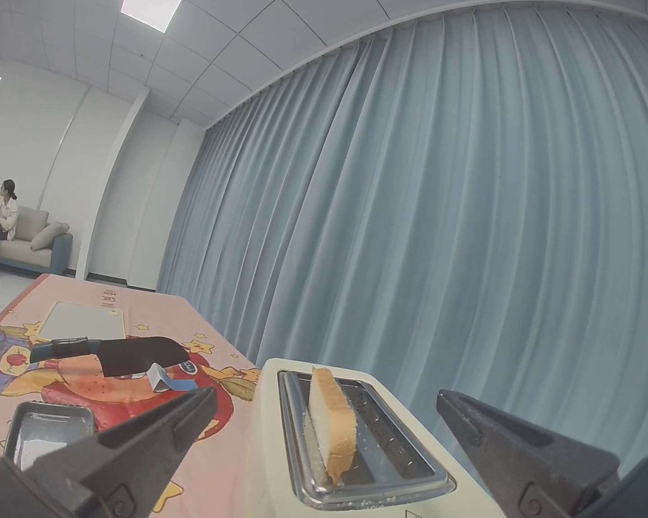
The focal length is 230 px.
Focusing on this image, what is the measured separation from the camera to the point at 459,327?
0.69 metres

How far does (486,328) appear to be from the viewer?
0.63 meters

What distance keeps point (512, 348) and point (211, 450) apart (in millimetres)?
807

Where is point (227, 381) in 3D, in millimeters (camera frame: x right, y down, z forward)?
(-197, 244, 415)

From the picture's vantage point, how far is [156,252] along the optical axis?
3.23 m

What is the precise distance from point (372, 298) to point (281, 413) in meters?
0.83

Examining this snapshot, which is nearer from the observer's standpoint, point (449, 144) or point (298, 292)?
point (449, 144)

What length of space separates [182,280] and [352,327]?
7.398 ft

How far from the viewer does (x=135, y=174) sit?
3011mm

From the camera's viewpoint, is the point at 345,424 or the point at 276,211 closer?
the point at 345,424

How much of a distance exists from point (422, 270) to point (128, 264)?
408.1 centimetres

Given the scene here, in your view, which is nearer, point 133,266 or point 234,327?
point 234,327

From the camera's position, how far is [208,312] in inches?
71.66

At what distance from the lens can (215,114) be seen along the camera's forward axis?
3.12 meters

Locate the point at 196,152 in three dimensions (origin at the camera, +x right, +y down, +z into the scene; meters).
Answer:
(-2.136, -1.830, 3.519)

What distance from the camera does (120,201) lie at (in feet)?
9.47

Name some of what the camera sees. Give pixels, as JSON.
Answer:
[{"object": "cream toaster", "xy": [348, 508]}]

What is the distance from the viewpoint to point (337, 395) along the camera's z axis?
0.441 ft
